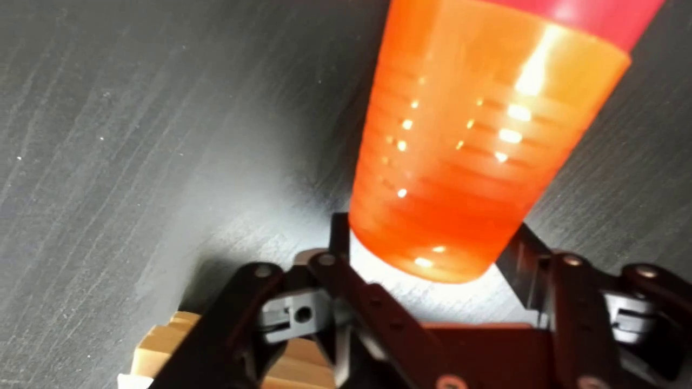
distance between the orange cup at pixel column 459, row 157 and the spot at pixel column 624, row 244 ... 138 mm
lens-to-pinkish red cup at pixel column 600, row 19 distance ... 93 mm
distance from camera to the orange cup at pixel column 459, row 157 ... 108 mm
